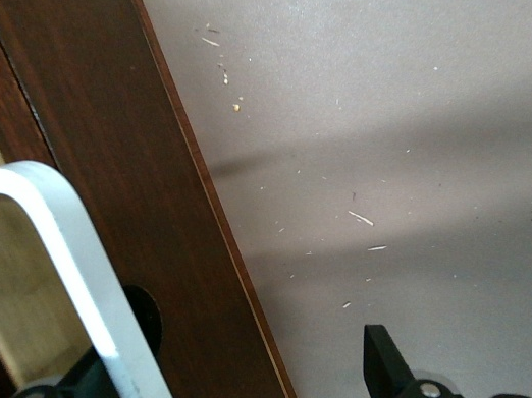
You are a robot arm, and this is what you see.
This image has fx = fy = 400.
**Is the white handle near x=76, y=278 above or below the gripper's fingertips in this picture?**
The white handle near x=76, y=278 appears above the gripper's fingertips in the picture.

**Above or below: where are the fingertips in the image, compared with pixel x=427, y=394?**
In the image, the fingertips are above pixel x=427, y=394.

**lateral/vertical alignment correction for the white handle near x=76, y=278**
Just 49mm to the left and 40mm up.

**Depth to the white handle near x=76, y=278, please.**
Close to 119mm.

